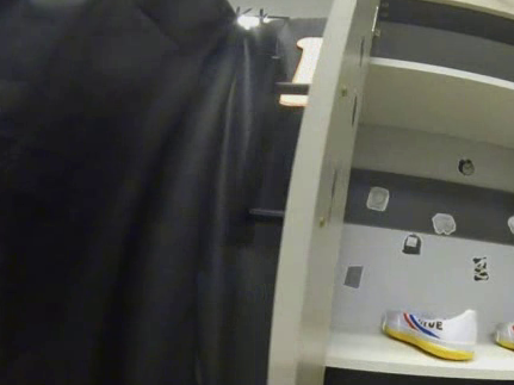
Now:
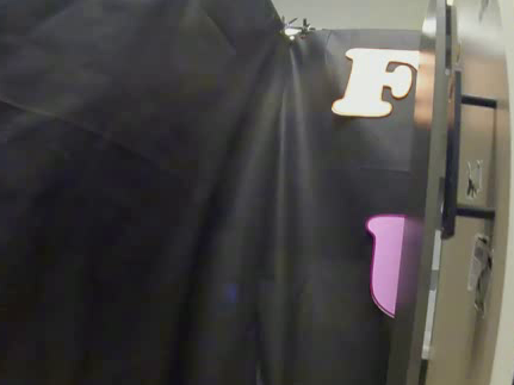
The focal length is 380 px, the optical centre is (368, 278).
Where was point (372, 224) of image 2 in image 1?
hidden
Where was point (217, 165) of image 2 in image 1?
[151, 159]
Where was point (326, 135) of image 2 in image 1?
[271, 126]
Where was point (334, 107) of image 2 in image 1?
[281, 98]
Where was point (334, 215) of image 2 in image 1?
[273, 207]
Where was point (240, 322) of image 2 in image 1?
[175, 315]
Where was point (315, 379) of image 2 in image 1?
[253, 372]
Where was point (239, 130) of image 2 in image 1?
[177, 123]
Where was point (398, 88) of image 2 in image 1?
hidden
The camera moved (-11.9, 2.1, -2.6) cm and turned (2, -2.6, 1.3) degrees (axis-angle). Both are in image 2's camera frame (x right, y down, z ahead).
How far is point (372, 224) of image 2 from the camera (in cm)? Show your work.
Match in image 1: hidden, so can't triangulate
Depth by eye ≈ 96.0 cm
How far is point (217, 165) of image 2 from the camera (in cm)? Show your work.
Match in image 1: (151, 159)
Lens distortion: too large to triangulate
Depth by eye ≈ 75.0 cm
